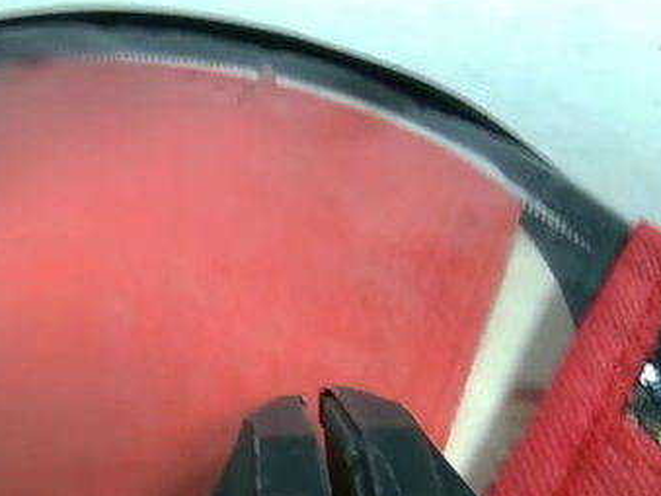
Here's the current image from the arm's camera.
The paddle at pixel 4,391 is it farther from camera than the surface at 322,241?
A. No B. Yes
A. No
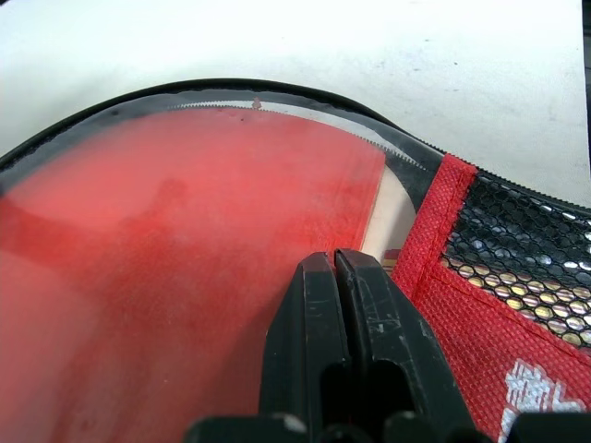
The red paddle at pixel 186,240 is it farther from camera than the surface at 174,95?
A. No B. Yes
A. No
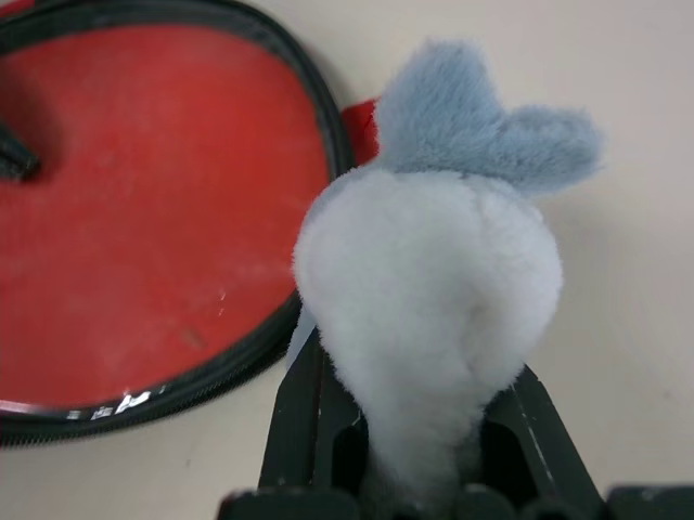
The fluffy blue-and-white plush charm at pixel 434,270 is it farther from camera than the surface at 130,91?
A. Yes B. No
B. No
